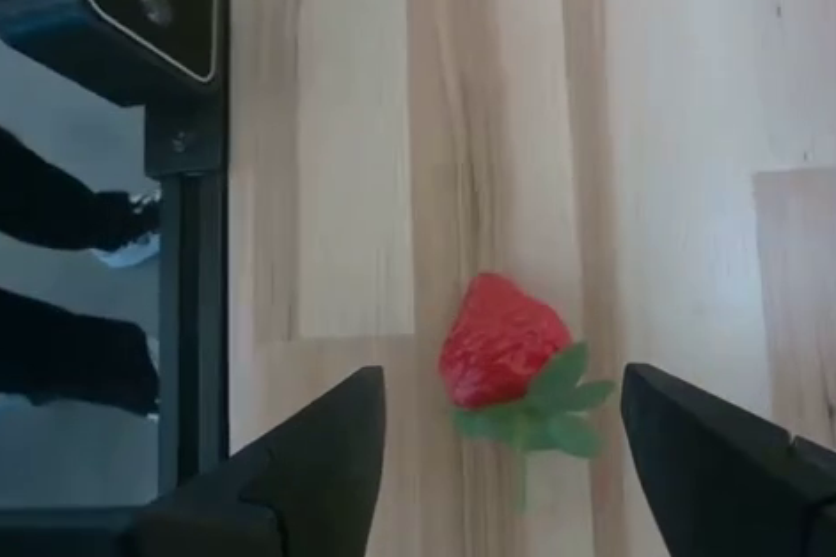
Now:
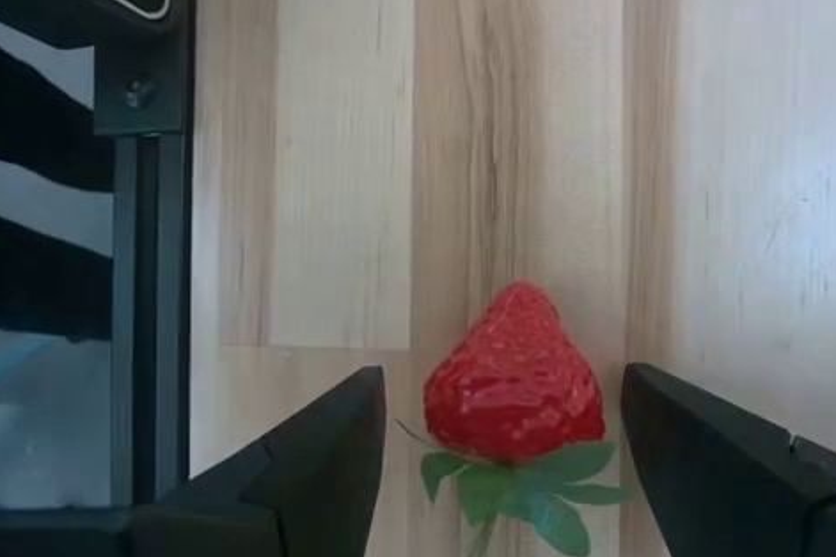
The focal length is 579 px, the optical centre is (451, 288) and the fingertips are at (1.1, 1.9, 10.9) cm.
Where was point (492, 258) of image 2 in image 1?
[477, 258]
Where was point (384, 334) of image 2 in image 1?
[393, 322]
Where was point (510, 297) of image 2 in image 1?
[492, 288]
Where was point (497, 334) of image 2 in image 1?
[486, 317]
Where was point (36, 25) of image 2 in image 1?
[104, 88]
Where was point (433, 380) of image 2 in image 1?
[438, 355]
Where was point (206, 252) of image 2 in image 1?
[242, 269]
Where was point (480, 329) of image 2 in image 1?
[471, 314]
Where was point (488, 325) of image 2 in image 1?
[478, 311]
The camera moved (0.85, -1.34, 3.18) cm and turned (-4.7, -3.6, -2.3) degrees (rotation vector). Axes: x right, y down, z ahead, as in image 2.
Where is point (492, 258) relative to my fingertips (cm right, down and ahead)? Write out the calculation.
Match in image 1: (477, 258)
Lens distortion: small
With the camera's turn undone = (477, 258) rotated by (4.7, 3.6, 2.3) degrees = (516, 212)
Disparity in y = 212 − 258 = -46 px
Pixels from centre = 212 − 288 = -76 px
Depth = (focal length × move down − pixels from centre × move ahead) / disparity = (579 × (-1.34) − (-76) × 3.18) / (-46) = (-775.86 − (-241.68)) / (-46) = -534.18 / (-46) = 11.6 cm
Right of the camera = (x − centre x) × depth / focal length = (492 − 451) × 11.6 / 579 = 0.8 cm
Down from the camera = (y − centre y) × depth / focal length = (258 − 288) × 11.6 / 579 = -0.6 cm
Offset = (right, down, depth) − fingertips = (0.8, -0.6, 11.6) − (1.1, 1.9, 10.9) = (-0.3, -2.5, 0.7) cm
Between the fingers? no
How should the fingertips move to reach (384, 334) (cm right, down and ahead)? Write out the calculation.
Match in image 1: (393, 322)
Lens distortion: small
With the camera's turn undone = (393, 322) rotated by (4.7, 3.6, 2.3) degrees = (429, 273)
Disparity in y = 273 − 334 = -61 px
Pixels from centre = 273 − 288 = -15 px
Depth = (focal length × move down − pixels from centre × move ahead) / disparity = (579 × (-1.34) − (-15) × 3.18) / (-61) = (-775.86 − (-47.7)) / (-61) = -728.16 / (-61) = 11.9 cm
Right of the camera = (x − centre x) × depth / focal length = (384 − 451) × 11.9 / 579 = -1.4 cm
Down from the camera = (y − centre y) × depth / focal length = (334 − 288) × 11.9 / 579 = 0.9 cm
Offset = (right, down, depth) − fingertips = (-1.4, 0.9, 11.9) − (1.1, 1.9, 10.9) = (-2.5, -1.0, 1.0) cm
Between the fingers? maybe
